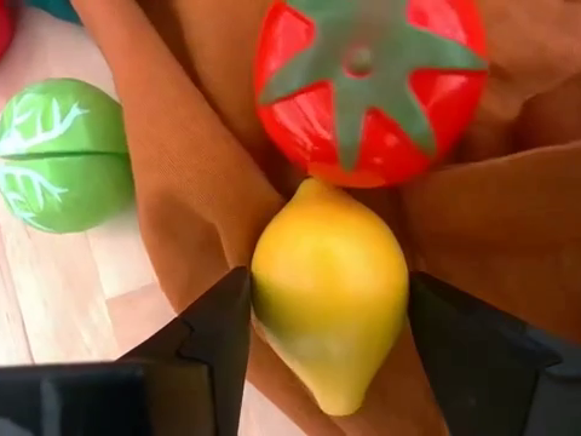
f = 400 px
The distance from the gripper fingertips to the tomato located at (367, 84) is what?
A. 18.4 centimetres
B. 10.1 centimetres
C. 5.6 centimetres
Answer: C. 5.6 centimetres
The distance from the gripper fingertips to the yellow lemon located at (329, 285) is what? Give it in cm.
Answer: 2.1 centimetres
